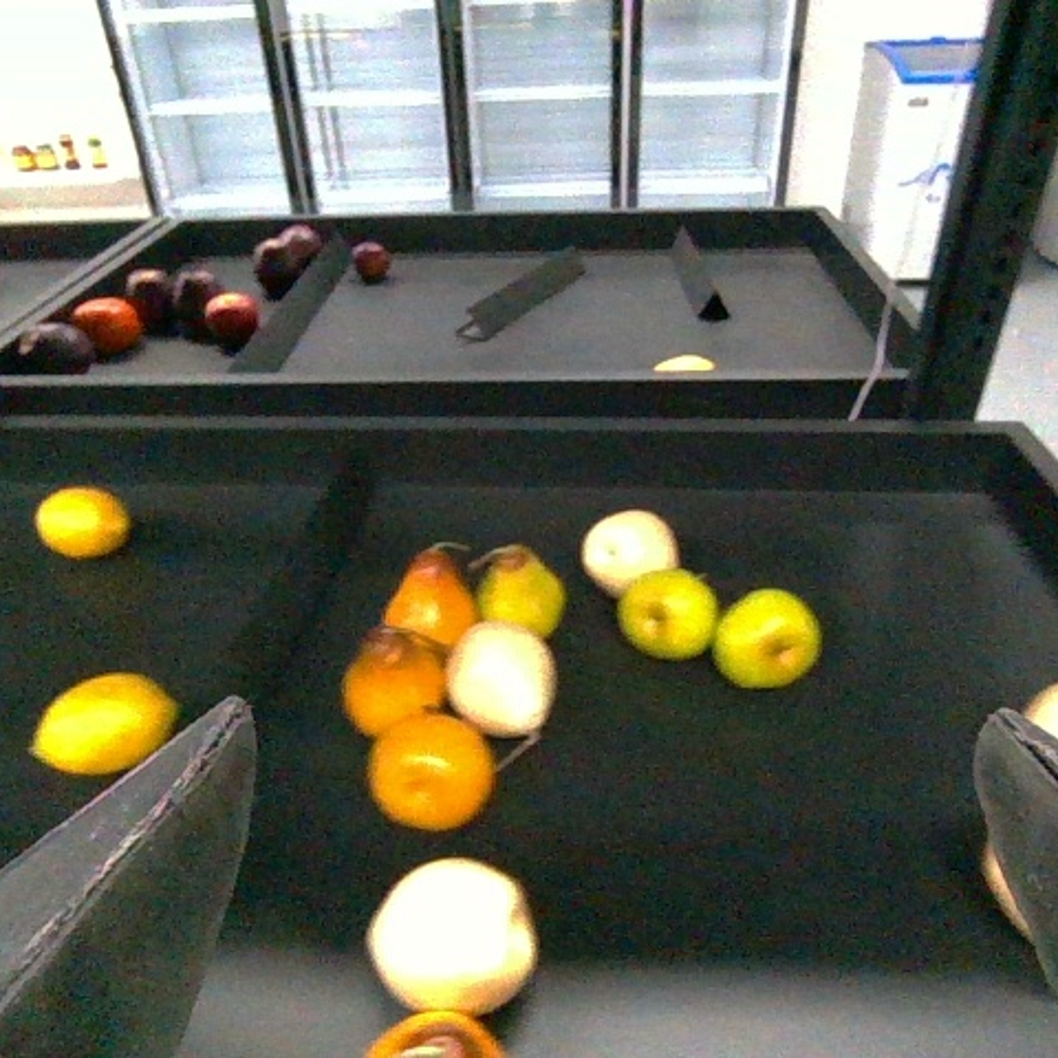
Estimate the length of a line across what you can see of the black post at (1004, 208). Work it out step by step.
Real size ≈ 8.0 cm
Endpoints: (952, 194), (1035, 217)
Size in the image = sqrt((1035 - 952)^2 + (217 - 194)^2) = 86 px
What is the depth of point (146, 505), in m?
0.931
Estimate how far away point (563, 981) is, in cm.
47.8
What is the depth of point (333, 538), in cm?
83.5
